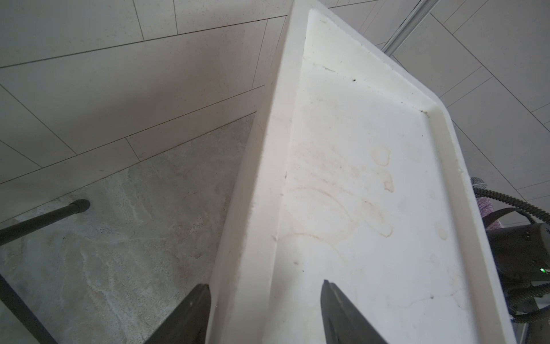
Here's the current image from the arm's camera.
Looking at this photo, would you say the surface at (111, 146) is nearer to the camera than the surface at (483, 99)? Yes.
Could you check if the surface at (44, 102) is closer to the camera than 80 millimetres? No.
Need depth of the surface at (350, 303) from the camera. Approximately 75 millimetres.
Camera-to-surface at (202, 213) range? Approximately 339 millimetres.
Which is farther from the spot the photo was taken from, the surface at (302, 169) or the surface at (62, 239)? The surface at (62, 239).
